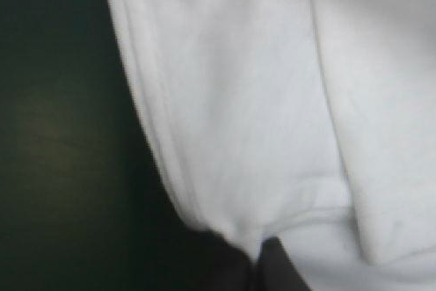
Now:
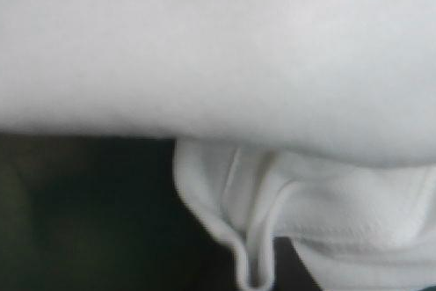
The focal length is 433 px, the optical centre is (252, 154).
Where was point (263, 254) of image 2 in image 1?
moved
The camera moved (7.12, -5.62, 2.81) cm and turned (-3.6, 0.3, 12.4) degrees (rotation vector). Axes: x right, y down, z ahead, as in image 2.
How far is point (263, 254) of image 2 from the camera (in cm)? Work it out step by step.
In image 1: it moved, so can't triangulate
Depth ≈ 10.4 cm
